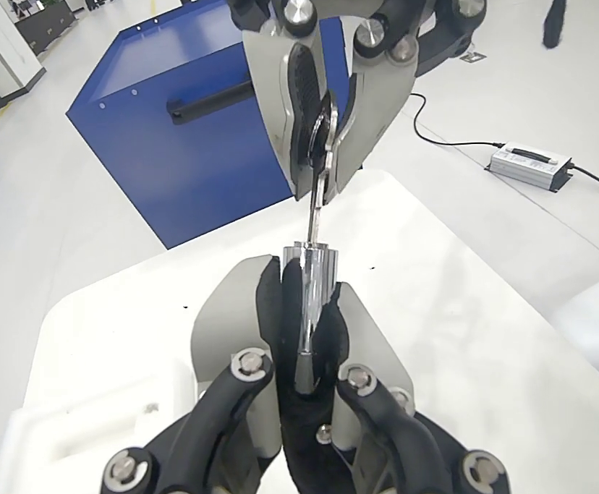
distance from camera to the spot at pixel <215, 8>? 0.906 m
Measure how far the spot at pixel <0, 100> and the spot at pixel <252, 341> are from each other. 6.793 m
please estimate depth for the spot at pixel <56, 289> 1.633 m
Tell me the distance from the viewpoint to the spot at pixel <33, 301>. 1.609 m
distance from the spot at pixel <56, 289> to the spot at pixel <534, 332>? 1.921 m
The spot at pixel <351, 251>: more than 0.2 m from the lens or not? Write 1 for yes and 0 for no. 1
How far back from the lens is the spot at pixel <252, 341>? 0.087 m
